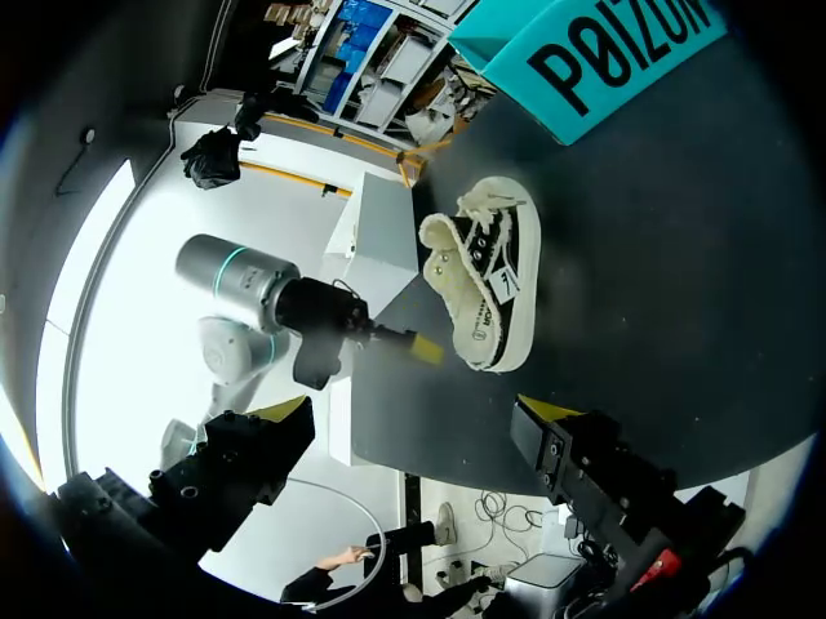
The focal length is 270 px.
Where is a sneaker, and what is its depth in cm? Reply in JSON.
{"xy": [483, 263], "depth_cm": 27.5}
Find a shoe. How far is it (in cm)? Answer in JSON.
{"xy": [445, 522], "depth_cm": 120.1}
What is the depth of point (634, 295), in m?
0.189
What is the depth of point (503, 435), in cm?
29.0
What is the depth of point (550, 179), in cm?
29.5
